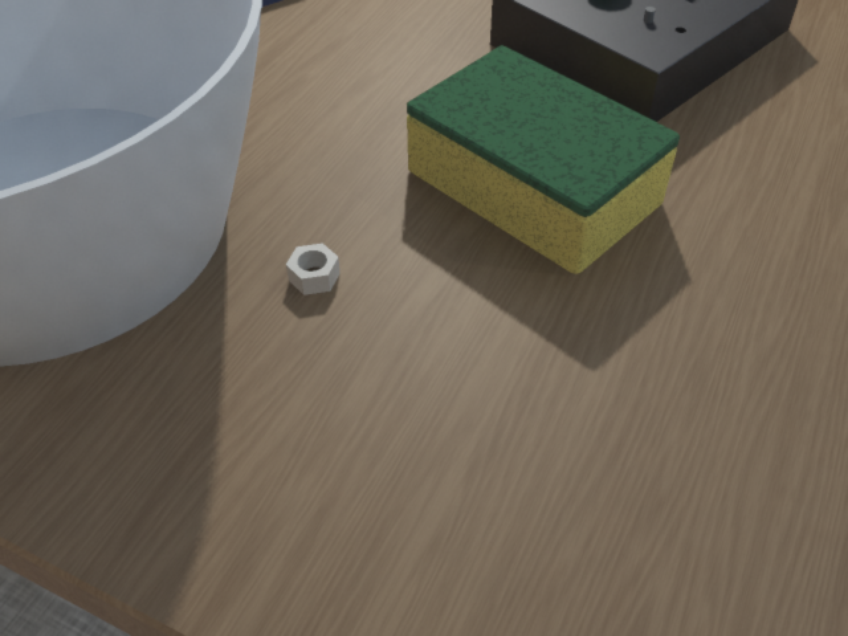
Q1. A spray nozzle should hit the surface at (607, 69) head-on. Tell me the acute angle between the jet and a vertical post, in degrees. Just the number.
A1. 90

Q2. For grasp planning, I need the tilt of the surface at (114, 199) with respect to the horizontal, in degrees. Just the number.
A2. 75

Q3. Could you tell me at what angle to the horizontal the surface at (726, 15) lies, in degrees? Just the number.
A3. 0

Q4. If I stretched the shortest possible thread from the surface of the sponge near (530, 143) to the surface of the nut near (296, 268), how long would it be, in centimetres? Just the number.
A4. 6.7

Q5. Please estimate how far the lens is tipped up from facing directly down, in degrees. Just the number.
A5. 41

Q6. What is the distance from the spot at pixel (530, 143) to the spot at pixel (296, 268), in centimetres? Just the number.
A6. 11.3

